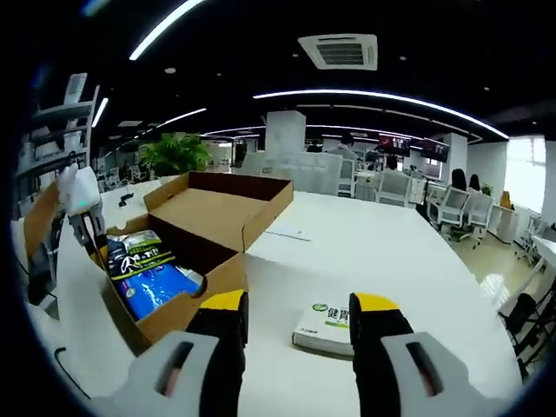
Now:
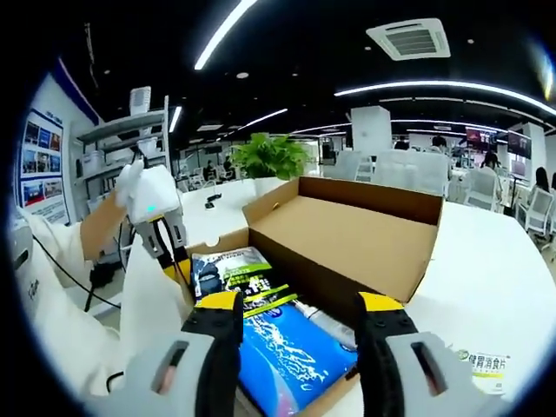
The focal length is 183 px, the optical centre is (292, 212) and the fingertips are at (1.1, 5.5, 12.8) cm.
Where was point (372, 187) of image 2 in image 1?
[244, 177]
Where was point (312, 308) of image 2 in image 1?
[189, 270]
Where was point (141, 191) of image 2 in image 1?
[75, 189]
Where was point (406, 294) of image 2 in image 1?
[244, 246]
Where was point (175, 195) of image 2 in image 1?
[97, 193]
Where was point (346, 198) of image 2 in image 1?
[224, 188]
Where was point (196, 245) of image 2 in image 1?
[110, 228]
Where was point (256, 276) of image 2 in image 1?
[150, 247]
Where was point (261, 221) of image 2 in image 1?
[158, 208]
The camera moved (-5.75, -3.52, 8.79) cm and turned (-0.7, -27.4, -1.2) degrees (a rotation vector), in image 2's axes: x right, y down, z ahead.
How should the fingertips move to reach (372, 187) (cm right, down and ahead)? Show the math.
Match in image 1: (244, 177)
Lens distortion: too large to triangulate
Depth: about 27.8 cm
Right of the camera: about 13.1 cm
Down from the camera: about -4.1 cm
From the fingertips = (right, down, depth) - fingertips = (13.1, -4.1, 27.8) - (1.1, 5.5, 12.8) = (12.0, -9.6, 15.0) cm
Between the fingers? no
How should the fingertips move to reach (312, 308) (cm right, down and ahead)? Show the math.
Match in image 1: (189, 270)
Lens distortion: large, but it mostly cancels out here
Without the rotation = (189, 270) rotated by (0.7, 27.4, 1.2) degrees = (285, 259)
Shift in y = 259 - 308 = -49 px
Pixels from centre = 259 - 212 = 47 px
Depth = (focal length * move down - pixels from centre * move ahead) / shift = (183 * (-3.52) - 47 * 8.79) / (-49) = (-644.16 - 413.13) / (-49) = -1057.29 / (-49) = 21.6 cm
Right of the camera: about 2.7 cm
Down from the camera: about 12.8 cm
From the fingertips = (right, down, depth) - fingertips = (2.7, 12.8, 21.6) - (1.1, 5.5, 12.8) = (1.6, 7.3, 8.8) cm
Between the fingers? no
